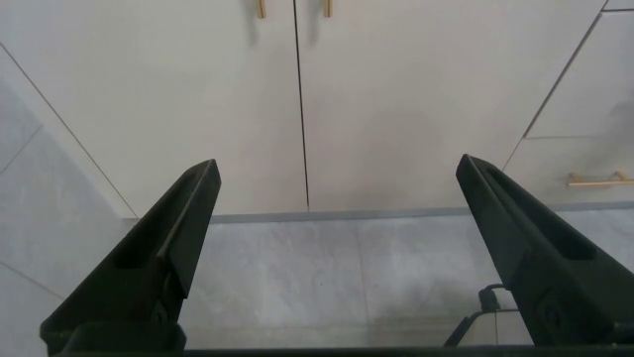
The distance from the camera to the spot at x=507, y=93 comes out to 516 mm.
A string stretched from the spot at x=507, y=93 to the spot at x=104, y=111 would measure 632 mm.
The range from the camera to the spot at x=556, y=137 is 596 mm.
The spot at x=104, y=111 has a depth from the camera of 492 mm.
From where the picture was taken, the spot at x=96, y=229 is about 652 mm away.
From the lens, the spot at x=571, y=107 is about 544 mm away.
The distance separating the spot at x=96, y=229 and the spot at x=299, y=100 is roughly 498 mm.
